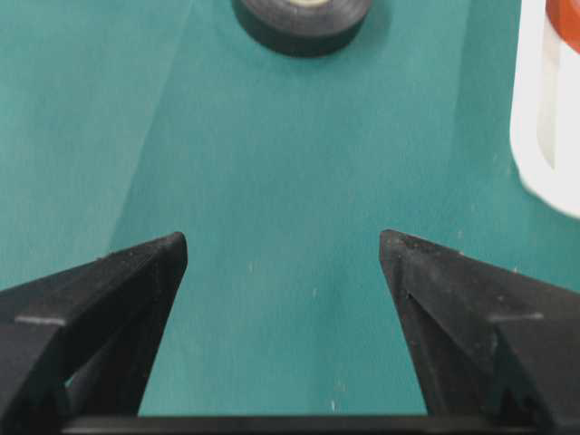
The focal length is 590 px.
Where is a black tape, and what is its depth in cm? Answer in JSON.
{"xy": [301, 16], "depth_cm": 27.5}
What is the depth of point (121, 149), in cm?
26.2
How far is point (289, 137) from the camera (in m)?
0.275
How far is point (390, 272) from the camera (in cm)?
14.9
